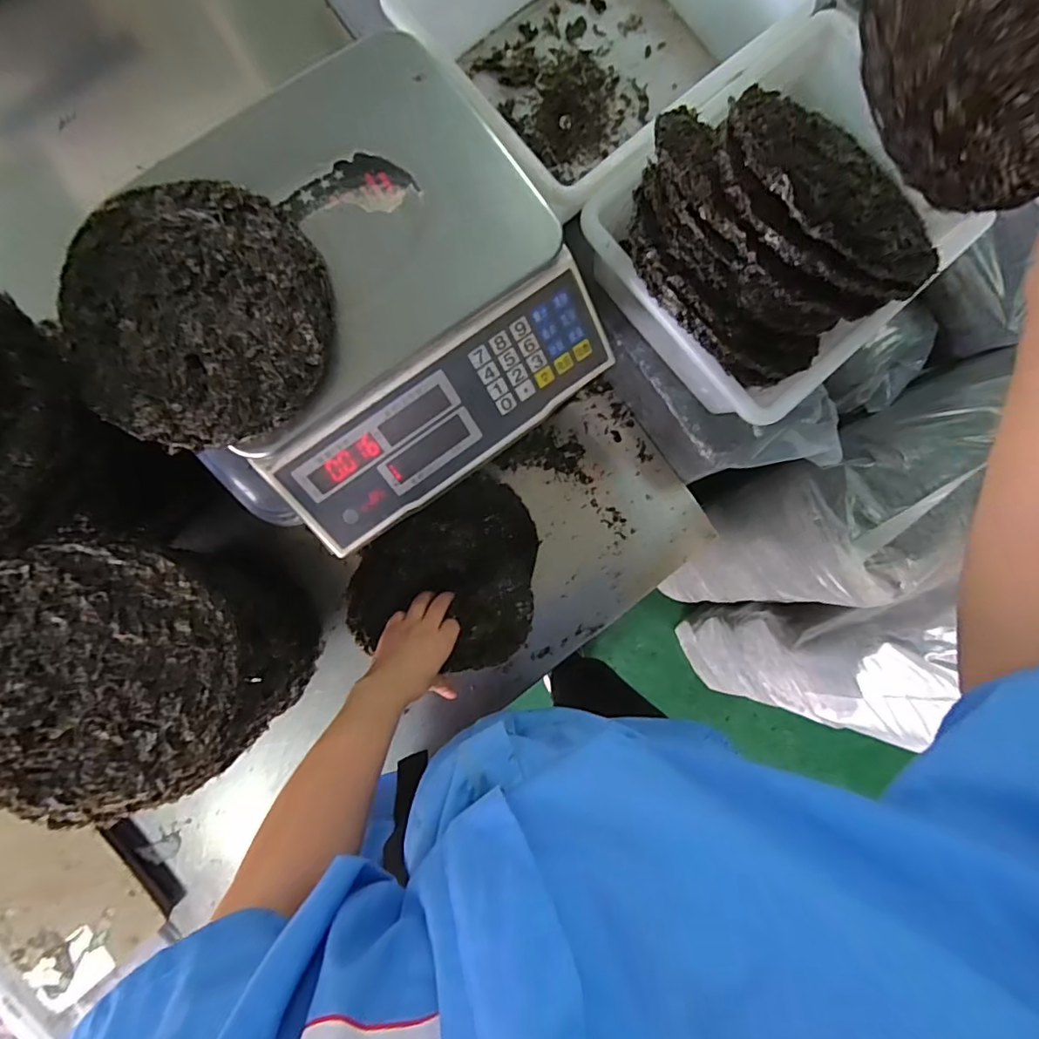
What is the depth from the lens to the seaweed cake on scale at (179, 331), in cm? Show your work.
Edge pixels: (57, 315), (335, 315)
Physical size across the view ≈ 21.7 cm
Size in the image = 335 − 57 = 278 px
Focal length ≈ 550 px
Depth = focal length × physical size / size in the image = 550 × 21.7 / 278 = 42.9 cm
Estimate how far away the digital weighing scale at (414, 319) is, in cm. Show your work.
Edge pixels: (250, 107), (479, 467)
Physical size across the view ≈ 37.3 cm
Size in the image = √((479 − 250)² + (467 − 107)²) = 427 px
Depth = focal length × physical size / size in the image = 550 × 37.3 / 427 = 48.0 cm
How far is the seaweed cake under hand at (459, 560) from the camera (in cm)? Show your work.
Edge pixels: (476, 472), (475, 670)
Physical size across the view ≈ 24.4 cm
Size in the image = √((476 − 475)² + (670 − 472)²) = 198 px
Depth = focal length × physical size / size in the image = 550 × 24.4 / 198 = 67.8 cm
